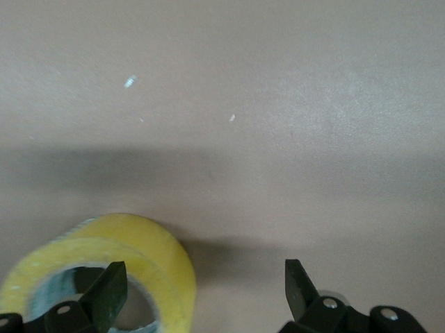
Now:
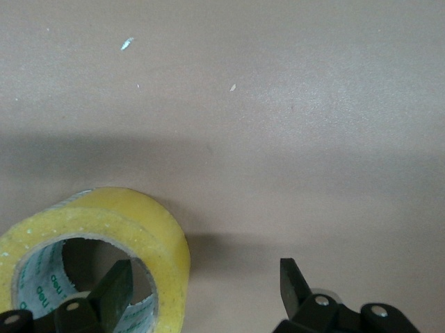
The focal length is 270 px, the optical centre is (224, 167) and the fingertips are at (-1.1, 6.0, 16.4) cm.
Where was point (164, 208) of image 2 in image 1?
[165, 230]
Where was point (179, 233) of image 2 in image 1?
[179, 253]
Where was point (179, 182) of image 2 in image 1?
[181, 207]
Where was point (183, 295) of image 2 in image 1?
[186, 316]
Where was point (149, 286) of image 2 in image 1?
[150, 310]
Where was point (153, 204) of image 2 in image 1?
[153, 227]
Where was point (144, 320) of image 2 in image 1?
out of view
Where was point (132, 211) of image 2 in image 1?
[131, 236]
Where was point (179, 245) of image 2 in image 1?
[180, 265]
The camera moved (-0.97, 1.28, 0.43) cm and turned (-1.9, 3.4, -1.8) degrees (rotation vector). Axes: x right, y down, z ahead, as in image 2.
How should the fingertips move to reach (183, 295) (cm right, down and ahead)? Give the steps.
In image 1: (186, 316)
Lens distortion: small
With the camera's turn undone = (186, 316) rotated by (1.9, -3.4, 1.8) degrees = (166, 305)
Disparity in x = 166 − 183 = -17 px
Pixels from centre = 166 − 224 = -58 px
Depth = (focal length × move right − pixels from centre × move ahead) ÷ disparity = (270 × (-0.97) − (-58) × 0.43) ÷ (-17) = (-261.9 − (-24.94)) ÷ (-17) = -236.96 ÷ (-17) = 13.9 cm
Right of the camera = (x − centre x) × depth ÷ focal length = (183 − 224) × 13.9 ÷ 270 = -2.1 cm
Down from the camera = (y − centre y) × depth ÷ focal length = (295 − 167) × 13.9 ÷ 270 = 6.6 cm
Offset = (right, down, depth) − fingertips = (-2.1, 6.6, 13.9) − (-1.1, 6.0, 16.4) = (-1.0, 0.6, -2.5) cm
Is that point where the fingertips would close? maybe
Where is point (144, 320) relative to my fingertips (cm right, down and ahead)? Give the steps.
In image 1: out of view, so can't triangulate
Depth by eye ≈ 16.2 cm
Right of the camera ≈ -4.9 cm
Down from the camera ≈ 9.3 cm
Offset = (right, down, depth) − fingertips = (-4.9, 9.3, 16.2) − (-1.1, 6.0, 16.4) = (-3.8, 3.3, -0.2) cm
Is that point where the fingertips would close? no
